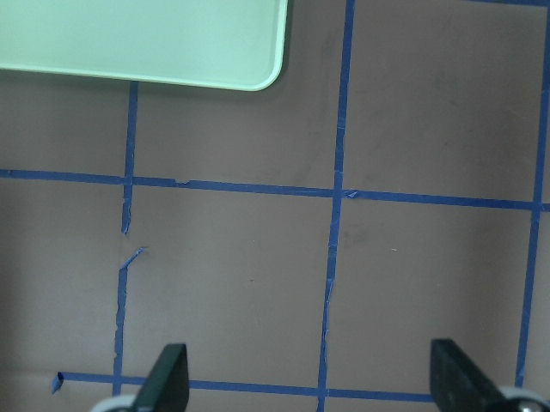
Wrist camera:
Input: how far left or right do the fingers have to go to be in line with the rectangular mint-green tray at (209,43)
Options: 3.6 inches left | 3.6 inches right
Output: 3.6 inches left
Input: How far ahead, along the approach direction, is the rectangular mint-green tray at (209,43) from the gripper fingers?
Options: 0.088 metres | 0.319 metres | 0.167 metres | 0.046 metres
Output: 0.319 metres
